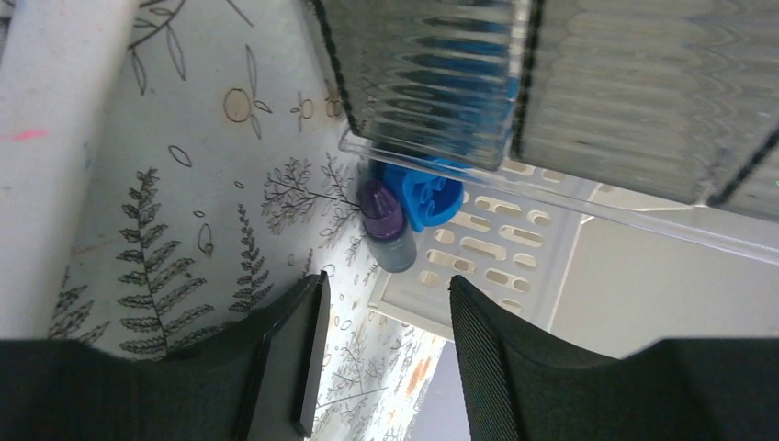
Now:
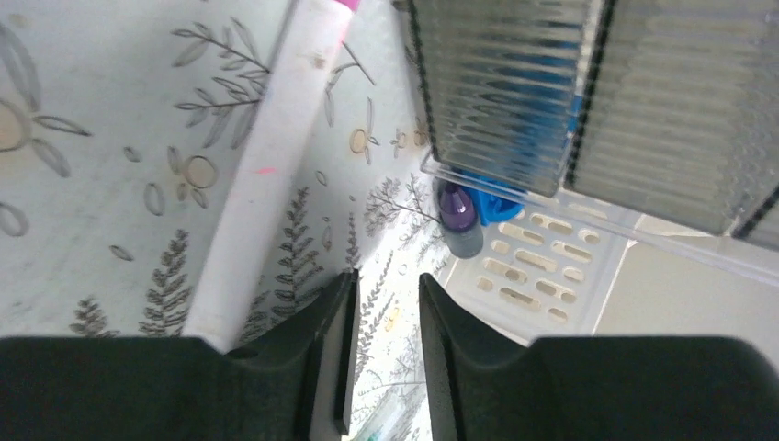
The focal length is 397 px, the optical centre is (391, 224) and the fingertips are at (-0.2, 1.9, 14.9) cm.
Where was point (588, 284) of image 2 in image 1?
[541, 270]
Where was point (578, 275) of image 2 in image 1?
[530, 260]
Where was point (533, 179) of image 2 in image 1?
[474, 151]
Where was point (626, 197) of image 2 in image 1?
[581, 164]
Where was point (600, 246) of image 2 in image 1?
[551, 228]
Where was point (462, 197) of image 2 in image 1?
[386, 198]
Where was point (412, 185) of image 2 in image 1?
[328, 167]
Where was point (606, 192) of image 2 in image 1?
[558, 159]
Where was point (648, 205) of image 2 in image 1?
[605, 172]
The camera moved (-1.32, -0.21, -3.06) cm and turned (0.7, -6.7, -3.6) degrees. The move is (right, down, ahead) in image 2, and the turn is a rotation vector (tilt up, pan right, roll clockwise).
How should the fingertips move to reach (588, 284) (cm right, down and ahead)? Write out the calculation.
In image 1: (541, 270)
Lens distortion: small
Without the rotation = (541, 270) rotated by (-0.7, 6.7, 3.6) degrees = (593, 289)
Parallax in x = 593 − 588 = 5 px, too small to triangulate
Depth by eye ≈ 21.7 cm
Right of the camera = (x − centre x) × depth ÷ focal length = (588 − 391) × 21.7 ÷ 397 = 10.8 cm
Down from the camera = (y − centre y) × depth ÷ focal length = (284 − 224) × 21.7 ÷ 397 = 3.3 cm
From the fingertips = (right, down, depth) − fingertips = (10.8, 3.3, 21.7) − (-0.2, 1.9, 14.9) = (11.0, 1.4, 6.8) cm
Between the fingers? no
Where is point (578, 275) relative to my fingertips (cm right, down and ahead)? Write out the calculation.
In image 1: (530, 260)
Lens distortion: small
Without the rotation = (530, 260) rotated by (-0.7, 6.7, 3.6) degrees = (582, 277)
Parallax in x = 582 − 578 = 4 px, too small to triangulate
Depth by eye ≈ 22.1 cm
Right of the camera = (x − centre x) × depth ÷ focal length = (578 − 391) × 22.1 ÷ 397 = 10.4 cm
Down from the camera = (y − centre y) × depth ÷ focal length = (275 − 224) × 22.1 ÷ 397 = 2.8 cm
From the fingertips = (right, down, depth) − fingertips = (10.4, 2.8, 22.1) − (-0.2, 1.9, 14.9) = (10.6, 0.9, 7.2) cm
Between the fingers? no
